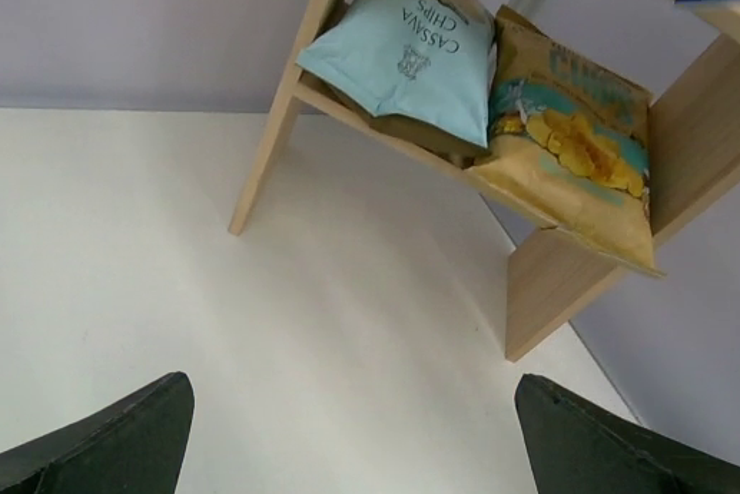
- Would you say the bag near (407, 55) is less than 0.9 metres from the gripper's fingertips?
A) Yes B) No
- A) Yes
